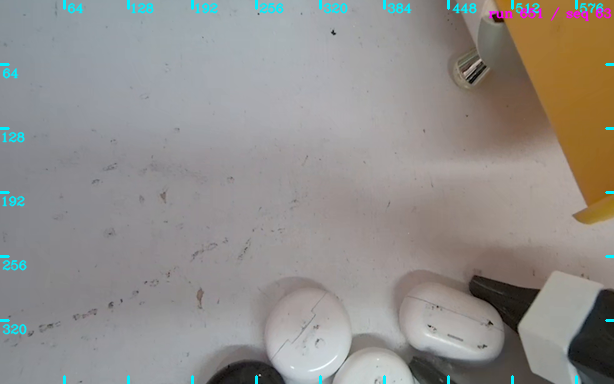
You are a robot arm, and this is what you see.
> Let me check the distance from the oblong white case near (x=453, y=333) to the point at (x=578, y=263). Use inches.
4.5
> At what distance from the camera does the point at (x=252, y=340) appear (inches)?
10.0
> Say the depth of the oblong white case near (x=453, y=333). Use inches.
9.1
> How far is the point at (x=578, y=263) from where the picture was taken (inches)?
10.4
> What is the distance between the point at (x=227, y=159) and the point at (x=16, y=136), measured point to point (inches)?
4.7
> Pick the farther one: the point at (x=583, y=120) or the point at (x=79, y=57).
point at (x=79, y=57)
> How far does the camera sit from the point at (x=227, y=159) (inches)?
11.3
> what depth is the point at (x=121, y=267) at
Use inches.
10.6
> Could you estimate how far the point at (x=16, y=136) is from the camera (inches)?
11.5
